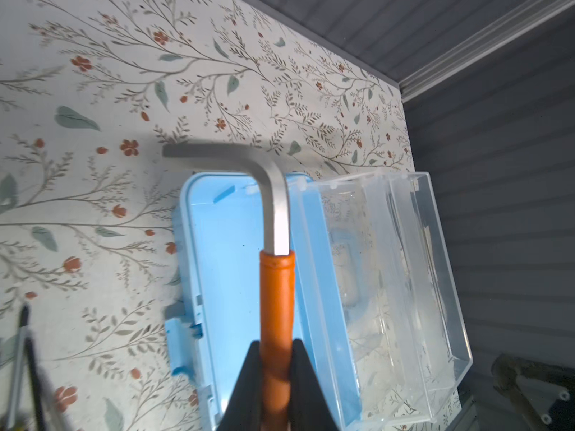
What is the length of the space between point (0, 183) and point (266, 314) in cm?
23.7

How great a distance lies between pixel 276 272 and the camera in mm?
74

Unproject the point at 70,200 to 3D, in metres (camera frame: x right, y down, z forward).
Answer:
(-0.185, -0.012, 0.195)

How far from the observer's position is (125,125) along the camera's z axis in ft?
0.758

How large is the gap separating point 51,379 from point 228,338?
0.463 ft

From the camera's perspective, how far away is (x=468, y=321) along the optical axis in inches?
23.20

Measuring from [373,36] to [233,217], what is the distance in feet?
1.600

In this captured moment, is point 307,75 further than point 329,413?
Yes

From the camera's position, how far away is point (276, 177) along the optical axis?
74mm

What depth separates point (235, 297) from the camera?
0.267 m

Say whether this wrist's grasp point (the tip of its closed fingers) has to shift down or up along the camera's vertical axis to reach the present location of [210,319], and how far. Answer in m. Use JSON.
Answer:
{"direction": "down", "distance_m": 0.049}

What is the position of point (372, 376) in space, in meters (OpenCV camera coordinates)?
(0.132, 0.236, 0.386)

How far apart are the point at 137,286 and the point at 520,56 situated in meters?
0.775

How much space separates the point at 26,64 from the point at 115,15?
9.9 cm

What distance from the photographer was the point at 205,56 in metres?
0.301

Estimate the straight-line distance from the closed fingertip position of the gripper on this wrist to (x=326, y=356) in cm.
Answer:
14.5

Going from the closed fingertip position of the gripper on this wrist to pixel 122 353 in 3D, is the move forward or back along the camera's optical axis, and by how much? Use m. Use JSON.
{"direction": "forward", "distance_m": 0.106}

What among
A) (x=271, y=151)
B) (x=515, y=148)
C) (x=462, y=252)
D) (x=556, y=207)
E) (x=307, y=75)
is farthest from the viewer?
(x=462, y=252)

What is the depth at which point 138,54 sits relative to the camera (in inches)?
9.85

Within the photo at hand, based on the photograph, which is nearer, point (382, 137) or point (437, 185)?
point (382, 137)

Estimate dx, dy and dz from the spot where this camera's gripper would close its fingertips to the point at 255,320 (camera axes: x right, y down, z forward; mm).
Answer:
(-32, 63, 184)

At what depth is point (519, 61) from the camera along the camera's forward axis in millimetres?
522

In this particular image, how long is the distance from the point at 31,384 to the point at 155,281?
10.0 centimetres

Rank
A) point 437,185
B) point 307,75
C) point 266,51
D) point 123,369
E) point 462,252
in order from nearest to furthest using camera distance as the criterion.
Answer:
1. point 123,369
2. point 266,51
3. point 307,75
4. point 462,252
5. point 437,185

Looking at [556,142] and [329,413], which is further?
[556,142]

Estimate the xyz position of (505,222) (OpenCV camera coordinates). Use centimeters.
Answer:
(45.9, 1.4, 53.8)

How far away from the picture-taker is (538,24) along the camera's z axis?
50.2cm
